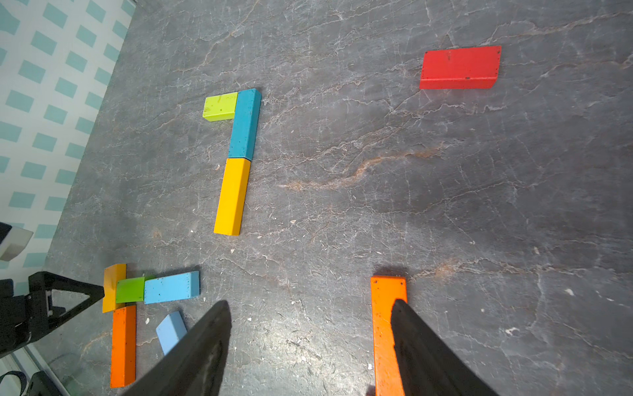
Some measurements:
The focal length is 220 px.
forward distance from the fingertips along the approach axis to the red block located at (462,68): 7 inches
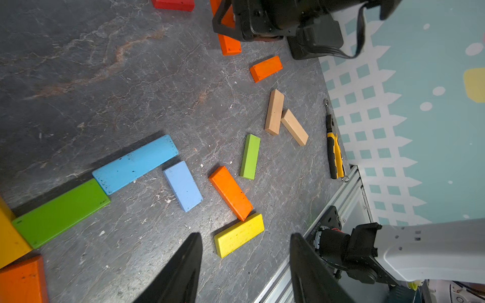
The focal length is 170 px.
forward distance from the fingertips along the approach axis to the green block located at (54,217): 2 inches
